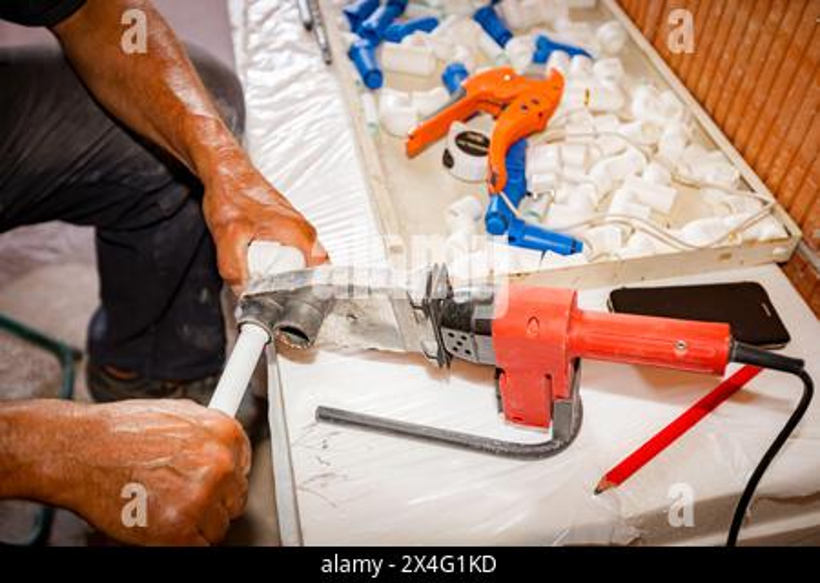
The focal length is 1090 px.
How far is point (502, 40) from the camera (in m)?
0.98
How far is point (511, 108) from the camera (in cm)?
86.8
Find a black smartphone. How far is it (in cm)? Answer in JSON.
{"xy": [711, 308], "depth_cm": 76.1}
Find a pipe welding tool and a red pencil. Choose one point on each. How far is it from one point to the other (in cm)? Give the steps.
Pipe welding tool: at (483, 337), depth ≈ 65.4 cm
Red pencil: at (676, 429), depth ≈ 70.0 cm
Gap in the image plane ≈ 14.1 cm
Depth gap = 70.0 - 65.4 = 4.6 cm
Total distance = √(gap in the image plane² + depth gap²) = √(14.1² + 4.6²) = 14.8 cm
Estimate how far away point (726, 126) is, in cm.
87.7
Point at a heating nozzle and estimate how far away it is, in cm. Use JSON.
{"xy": [288, 314], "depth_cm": 69.1}
